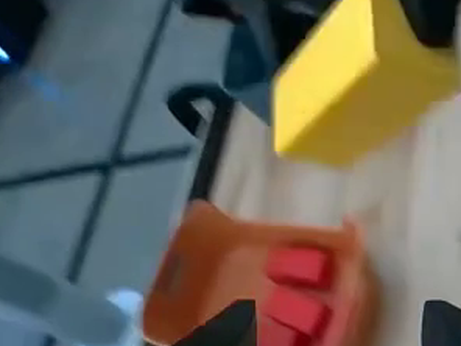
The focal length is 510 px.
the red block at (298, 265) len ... 0.065 metres
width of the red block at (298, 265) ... 0.038 metres
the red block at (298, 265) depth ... 0.474 metres
